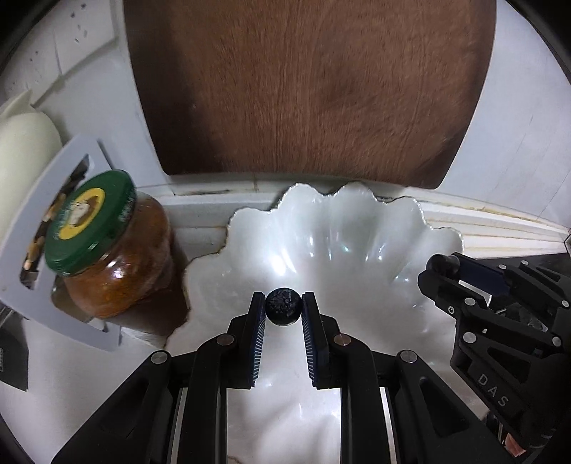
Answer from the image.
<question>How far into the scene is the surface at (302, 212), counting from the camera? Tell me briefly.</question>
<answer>The surface at (302, 212) is at a depth of 20.8 cm.</answer>
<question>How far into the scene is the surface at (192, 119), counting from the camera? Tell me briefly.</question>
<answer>The surface at (192, 119) is at a depth of 13.5 cm.</answer>
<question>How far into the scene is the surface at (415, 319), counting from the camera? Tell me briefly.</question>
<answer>The surface at (415, 319) is at a depth of 18.8 cm.</answer>
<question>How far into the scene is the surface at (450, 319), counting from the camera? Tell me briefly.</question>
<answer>The surface at (450, 319) is at a depth of 16.8 cm.</answer>
